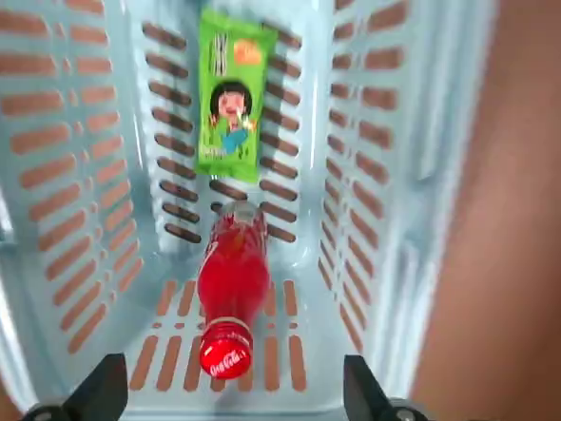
With respect to the gripper, is the blue basket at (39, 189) located on the left or on the right?
1. right
2. left
Answer:
2.
With respect to the gripper, is the green snack located on the left or on the right?
1. right
2. left
Answer:
2.
90 millimetres forward along the gripper axis — would that still leave it short of the blue basket?
1. No
2. Yes
Answer:
1.
In the end effector frame, what up/down move lines me up with the green snack?
1. 142 millimetres down
2. 142 millimetres up
Answer:
2.
Which vertical way does the arm shift, in its camera's picture, to aim straight at the blue basket?
1. down
2. up
Answer:
2.
The gripper should point straight at the cola. How far must it move in each in-plane direction?
Answer:
9 millimetres to the left / 10 millimetres up
